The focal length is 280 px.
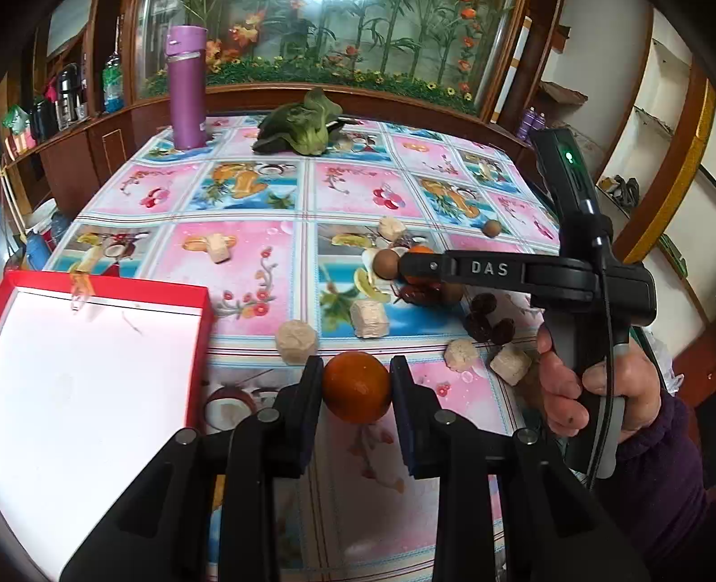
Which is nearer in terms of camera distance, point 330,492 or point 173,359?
point 330,492

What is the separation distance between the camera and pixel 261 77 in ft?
2.923

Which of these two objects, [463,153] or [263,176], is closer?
[263,176]

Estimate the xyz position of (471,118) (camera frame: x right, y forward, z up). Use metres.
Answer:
(0.580, 1.130, 0.881)

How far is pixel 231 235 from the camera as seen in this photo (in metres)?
0.232

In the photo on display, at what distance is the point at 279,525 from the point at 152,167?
1.485ft

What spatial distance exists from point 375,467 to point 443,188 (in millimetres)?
375

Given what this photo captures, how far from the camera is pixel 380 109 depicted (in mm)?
1056

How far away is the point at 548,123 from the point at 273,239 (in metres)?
1.789

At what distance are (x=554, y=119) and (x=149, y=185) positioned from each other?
1925 mm

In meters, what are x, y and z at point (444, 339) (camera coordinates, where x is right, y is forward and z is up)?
(0.066, 0.203, -0.037)

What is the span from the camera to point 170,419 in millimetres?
121

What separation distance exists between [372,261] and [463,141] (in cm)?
49.3

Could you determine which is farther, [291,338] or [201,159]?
[201,159]

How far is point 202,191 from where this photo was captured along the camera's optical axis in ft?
0.892

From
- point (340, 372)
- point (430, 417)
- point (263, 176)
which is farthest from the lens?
point (263, 176)

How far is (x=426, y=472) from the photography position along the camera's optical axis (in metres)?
0.065

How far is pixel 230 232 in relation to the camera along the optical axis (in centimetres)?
23.5

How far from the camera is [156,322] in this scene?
0.515 feet

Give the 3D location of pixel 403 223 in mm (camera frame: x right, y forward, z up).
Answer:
(49, 291, 73)

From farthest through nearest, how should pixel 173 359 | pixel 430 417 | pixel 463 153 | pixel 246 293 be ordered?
1. pixel 463 153
2. pixel 246 293
3. pixel 173 359
4. pixel 430 417

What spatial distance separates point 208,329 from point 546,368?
0.704ft

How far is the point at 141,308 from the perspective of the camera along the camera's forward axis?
0.158 meters
